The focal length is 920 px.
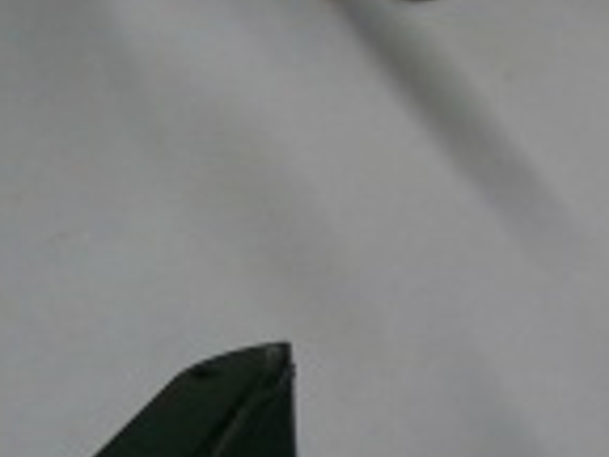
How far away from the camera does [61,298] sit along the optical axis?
0.228 m

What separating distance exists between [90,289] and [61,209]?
3.1cm

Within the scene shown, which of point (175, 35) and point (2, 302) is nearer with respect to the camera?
point (2, 302)

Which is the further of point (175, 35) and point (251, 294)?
point (175, 35)

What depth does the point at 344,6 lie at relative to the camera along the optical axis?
0.889 feet

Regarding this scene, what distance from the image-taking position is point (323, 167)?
22.9 centimetres

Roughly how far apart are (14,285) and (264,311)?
65 mm

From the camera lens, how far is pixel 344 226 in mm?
214

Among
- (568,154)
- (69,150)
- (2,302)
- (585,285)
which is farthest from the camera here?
(69,150)

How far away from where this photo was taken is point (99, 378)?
0.208m

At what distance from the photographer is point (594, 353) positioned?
17.1 cm

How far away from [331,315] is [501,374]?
0.134 ft

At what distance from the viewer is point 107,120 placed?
267 millimetres

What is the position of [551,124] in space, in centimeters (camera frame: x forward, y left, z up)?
(21.5, -5.8, 2.5)

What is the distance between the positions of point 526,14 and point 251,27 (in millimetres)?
79

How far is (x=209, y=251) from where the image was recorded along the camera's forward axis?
0.222 metres

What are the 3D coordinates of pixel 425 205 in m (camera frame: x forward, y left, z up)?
(0.211, -0.028, 0.005)

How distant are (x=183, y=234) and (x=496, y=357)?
0.086 metres

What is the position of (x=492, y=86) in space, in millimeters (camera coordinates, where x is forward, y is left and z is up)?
(230, -47, 35)

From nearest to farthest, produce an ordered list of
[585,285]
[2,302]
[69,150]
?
[585,285]
[2,302]
[69,150]

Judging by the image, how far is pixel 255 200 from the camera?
22.9 centimetres

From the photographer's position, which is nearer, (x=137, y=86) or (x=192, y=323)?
(x=192, y=323)

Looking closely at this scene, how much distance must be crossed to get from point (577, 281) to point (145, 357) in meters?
0.093
